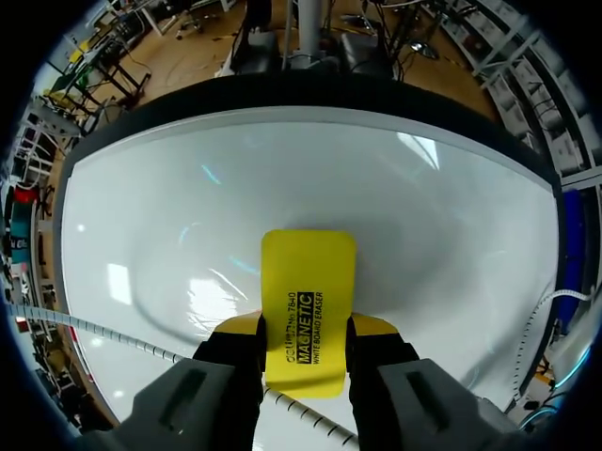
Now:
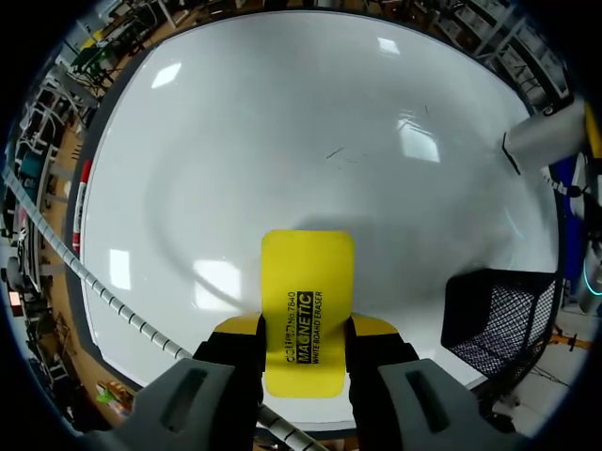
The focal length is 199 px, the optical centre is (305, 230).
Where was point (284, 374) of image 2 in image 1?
moved
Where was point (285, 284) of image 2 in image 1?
moved
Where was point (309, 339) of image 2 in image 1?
moved
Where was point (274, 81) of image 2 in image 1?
hidden
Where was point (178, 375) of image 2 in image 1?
on the gripper
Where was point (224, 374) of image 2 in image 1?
on the gripper
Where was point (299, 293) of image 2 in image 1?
moved
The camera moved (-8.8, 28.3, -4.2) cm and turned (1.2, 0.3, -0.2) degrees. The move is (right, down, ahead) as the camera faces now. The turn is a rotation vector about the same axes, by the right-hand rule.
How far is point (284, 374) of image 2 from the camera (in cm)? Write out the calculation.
Match in image 1: it moved, so can't triangulate
Depth ≈ 8.8 cm
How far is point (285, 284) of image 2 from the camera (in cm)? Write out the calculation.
Match in image 1: it moved, so can't triangulate
Depth ≈ 9.4 cm
